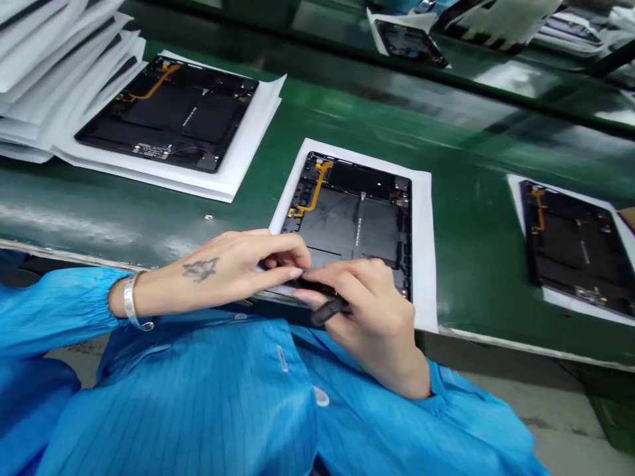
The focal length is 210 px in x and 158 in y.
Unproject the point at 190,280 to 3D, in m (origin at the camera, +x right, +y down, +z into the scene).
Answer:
(-0.085, 0.039, 0.125)

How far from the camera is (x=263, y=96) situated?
27.7 centimetres

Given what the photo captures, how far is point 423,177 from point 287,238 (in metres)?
0.28

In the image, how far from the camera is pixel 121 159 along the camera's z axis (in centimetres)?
16.8

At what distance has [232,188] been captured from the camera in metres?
0.21

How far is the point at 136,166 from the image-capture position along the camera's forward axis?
17.4 centimetres

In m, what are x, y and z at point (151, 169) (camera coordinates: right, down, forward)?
(-0.174, -0.098, 0.180)

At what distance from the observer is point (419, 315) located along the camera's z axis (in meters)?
0.26

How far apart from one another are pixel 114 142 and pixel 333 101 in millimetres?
377

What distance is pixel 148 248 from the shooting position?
0.17m

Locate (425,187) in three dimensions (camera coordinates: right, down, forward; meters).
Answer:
(0.141, -0.093, 0.351)

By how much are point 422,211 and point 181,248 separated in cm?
30.6

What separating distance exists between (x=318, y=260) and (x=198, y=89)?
1.125 feet

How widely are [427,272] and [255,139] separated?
0.936 ft

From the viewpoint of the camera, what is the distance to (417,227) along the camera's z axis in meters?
0.31

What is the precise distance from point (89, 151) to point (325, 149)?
0.29 meters

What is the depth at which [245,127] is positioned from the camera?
0.803ft

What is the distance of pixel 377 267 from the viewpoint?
187mm
